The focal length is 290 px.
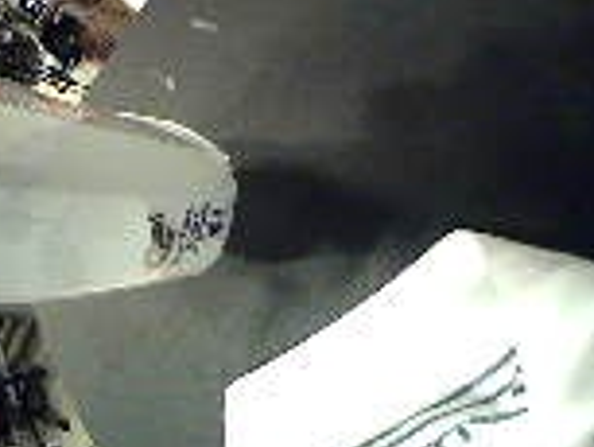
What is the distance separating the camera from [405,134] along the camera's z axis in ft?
0.496

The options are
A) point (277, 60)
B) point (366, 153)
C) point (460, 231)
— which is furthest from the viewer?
point (277, 60)

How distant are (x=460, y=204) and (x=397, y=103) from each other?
6.2cm

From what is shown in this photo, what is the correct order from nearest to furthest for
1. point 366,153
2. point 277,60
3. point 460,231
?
1. point 460,231
2. point 366,153
3. point 277,60

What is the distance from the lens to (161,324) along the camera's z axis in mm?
204

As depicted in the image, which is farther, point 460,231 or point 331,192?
point 331,192

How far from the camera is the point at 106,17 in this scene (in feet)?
2.317

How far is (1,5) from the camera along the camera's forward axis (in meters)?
1.967

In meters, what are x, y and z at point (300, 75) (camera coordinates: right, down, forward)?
(0.006, -0.093, 0.176)

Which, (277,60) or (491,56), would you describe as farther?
(277,60)

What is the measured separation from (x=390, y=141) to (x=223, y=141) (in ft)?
0.363

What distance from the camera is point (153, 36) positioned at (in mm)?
243

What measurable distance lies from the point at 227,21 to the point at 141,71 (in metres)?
0.113

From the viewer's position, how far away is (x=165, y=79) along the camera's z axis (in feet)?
0.744

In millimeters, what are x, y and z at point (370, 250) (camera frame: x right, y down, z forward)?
(37, 15, 158)

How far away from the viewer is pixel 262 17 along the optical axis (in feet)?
0.620

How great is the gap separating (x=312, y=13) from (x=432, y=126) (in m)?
0.117

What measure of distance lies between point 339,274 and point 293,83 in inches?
4.66

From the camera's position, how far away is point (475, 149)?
0.454 ft

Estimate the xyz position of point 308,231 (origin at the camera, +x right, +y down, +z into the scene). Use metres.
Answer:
(0.006, 0.004, 0.170)

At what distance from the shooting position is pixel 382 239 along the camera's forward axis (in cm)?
15.6

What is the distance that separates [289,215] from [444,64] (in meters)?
0.122

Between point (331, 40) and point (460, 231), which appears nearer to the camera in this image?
point (460, 231)
